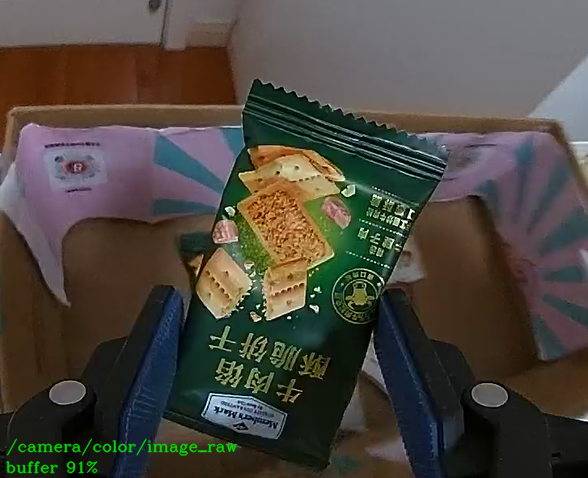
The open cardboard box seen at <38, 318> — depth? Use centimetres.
18.5
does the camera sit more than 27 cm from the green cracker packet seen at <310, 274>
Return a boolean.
false
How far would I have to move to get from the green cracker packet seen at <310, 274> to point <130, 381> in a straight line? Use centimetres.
4.9
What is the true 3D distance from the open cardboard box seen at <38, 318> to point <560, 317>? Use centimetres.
29.9
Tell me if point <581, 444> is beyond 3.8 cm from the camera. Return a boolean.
true
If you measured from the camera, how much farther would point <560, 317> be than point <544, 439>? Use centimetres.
22.4
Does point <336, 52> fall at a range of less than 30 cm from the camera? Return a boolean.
false
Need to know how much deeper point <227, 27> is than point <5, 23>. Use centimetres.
22.8
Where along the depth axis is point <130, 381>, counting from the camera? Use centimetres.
8.5
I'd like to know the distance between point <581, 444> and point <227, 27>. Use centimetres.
130.9
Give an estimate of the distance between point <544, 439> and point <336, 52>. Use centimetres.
73.3
